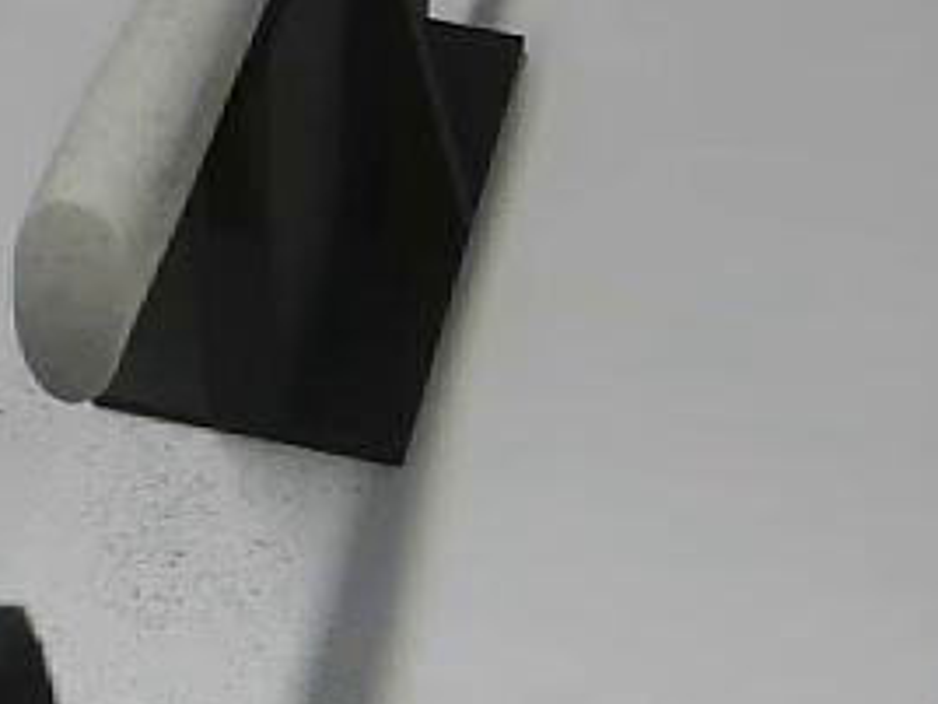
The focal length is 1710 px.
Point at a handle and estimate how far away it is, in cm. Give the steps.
Pixel: (120, 180)
Edges: (93, 81), (212, 131)
Span in pixels = sqrt((212 - 93)**2 + (131 - 81)**2) = 129 px
Actual span ~ 2.1 cm
Distance = focal length * actual span / span in pixels = 1710 * 2.1 / 129 = 27.8 cm
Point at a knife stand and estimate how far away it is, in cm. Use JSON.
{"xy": [299, 299], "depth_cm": 39.4}
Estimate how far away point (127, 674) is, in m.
0.374
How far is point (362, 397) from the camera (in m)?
0.419
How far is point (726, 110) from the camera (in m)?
0.496
